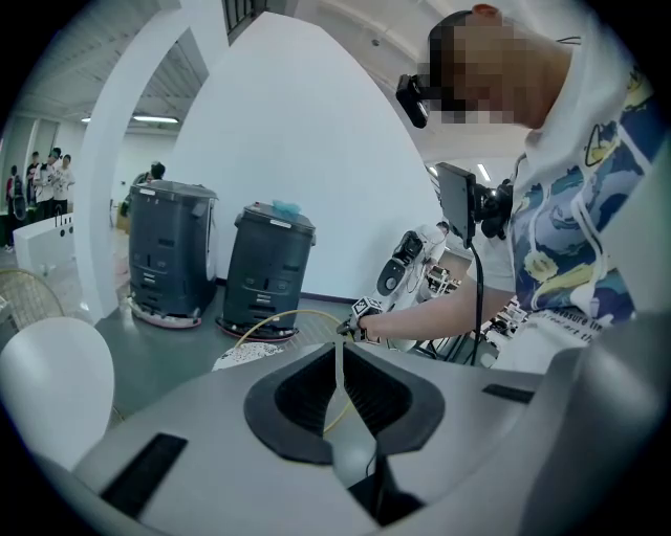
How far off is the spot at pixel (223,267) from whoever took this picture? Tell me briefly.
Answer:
The distance between the lens and the spot at pixel (223,267) is 157.4 cm.
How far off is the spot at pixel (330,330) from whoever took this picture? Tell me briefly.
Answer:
The distance between the lens and the spot at pixel (330,330) is 169.4 cm.
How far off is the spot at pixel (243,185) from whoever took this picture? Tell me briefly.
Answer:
The distance between the lens and the spot at pixel (243,185) is 139.3 cm.
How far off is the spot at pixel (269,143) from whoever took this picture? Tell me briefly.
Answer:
The distance between the lens and the spot at pixel (269,143) is 133.1 cm.
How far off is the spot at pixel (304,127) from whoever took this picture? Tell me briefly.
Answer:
The distance between the lens and the spot at pixel (304,127) is 137.6 cm.
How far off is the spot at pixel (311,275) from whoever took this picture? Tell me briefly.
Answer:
The distance between the lens and the spot at pixel (311,275) is 208.5 cm.
